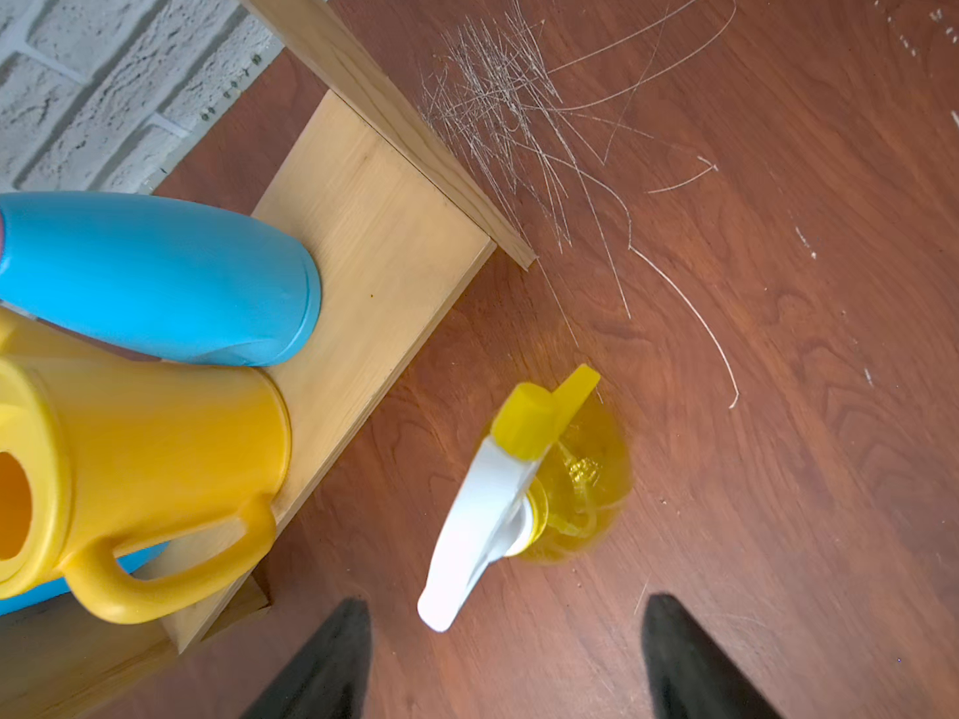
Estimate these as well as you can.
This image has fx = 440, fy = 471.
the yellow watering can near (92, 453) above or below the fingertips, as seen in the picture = above
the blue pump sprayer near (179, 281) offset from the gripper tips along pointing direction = 13.4 centimetres
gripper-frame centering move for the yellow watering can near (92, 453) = left 17.5 centimetres, down 2.3 centimetres
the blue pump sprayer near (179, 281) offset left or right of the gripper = left 15.3 centimetres
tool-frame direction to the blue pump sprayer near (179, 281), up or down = up
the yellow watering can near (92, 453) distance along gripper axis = 8.6 centimetres
